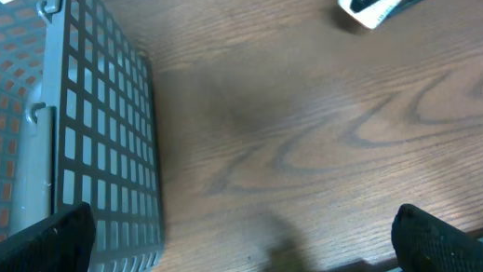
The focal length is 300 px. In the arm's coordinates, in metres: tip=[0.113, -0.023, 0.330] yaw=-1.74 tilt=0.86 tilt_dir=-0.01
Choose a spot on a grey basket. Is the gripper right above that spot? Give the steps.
Grey basket: at (50, 143)
Where the gripper would land: (287, 233)
Gap right in the picture ~ -0.141 m
Gap up in the picture ~ 0.050 m
Picture right, in the arm's axes = (cos(yaw), sin(yaw)) = (cos(-1.74), sin(-1.74)) = (-0.168, -0.986)
Picture up, in the arm's axes = (-sin(yaw), cos(yaw)) = (0.986, -0.168)
Move = gap right * picture right + gap up * picture up = -0.141 * (-0.168, -0.986) + 0.050 * (0.986, -0.168) = (0.073, 0.131) m
Target = tip + move = (0.113, -0.023) + (0.073, 0.131) = (0.186, 0.108) m
Distance to move = sqrt(0.073**2 + 0.131**2) = 0.150 m
Lined up (within 0.02 m)? 0.150 >= 0.02, so no
